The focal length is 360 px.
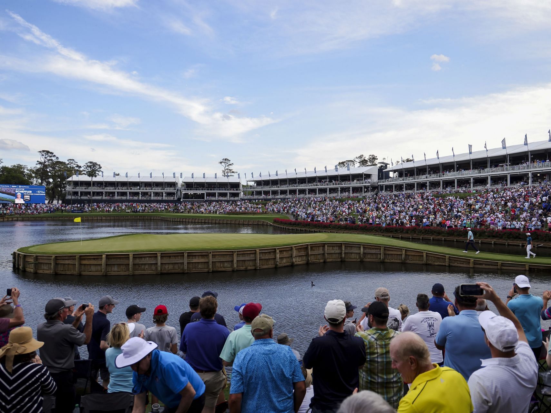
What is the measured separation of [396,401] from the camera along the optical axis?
4517mm

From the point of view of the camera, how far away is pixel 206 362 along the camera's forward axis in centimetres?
529

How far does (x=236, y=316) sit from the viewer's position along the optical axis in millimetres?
14896

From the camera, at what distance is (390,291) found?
62.6ft

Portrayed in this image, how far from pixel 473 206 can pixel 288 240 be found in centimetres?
2983

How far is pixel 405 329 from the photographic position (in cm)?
612

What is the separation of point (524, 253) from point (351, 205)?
35301mm

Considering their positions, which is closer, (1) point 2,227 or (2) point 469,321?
(2) point 469,321

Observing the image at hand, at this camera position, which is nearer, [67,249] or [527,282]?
[527,282]

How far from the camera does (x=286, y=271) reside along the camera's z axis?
25461 millimetres

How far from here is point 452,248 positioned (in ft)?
108

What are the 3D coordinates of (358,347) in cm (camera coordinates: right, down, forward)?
(97, 165, 420)

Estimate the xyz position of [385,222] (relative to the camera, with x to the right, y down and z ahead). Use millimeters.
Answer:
(14754, 2109, 47775)

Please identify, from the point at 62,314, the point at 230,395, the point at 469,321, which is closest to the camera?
the point at 230,395

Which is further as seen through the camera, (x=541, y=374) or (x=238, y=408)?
(x=541, y=374)

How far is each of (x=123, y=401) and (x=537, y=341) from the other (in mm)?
7099

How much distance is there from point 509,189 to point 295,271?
47.1 meters

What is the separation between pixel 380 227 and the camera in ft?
150

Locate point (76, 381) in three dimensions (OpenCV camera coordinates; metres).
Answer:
(-3.54, 3.13, 6.43)

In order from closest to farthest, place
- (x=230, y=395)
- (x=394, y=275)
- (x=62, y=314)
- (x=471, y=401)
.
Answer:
(x=471, y=401), (x=230, y=395), (x=62, y=314), (x=394, y=275)

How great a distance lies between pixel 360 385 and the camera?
4544 millimetres

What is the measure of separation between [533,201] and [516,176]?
103 feet

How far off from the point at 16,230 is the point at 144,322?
52428 millimetres
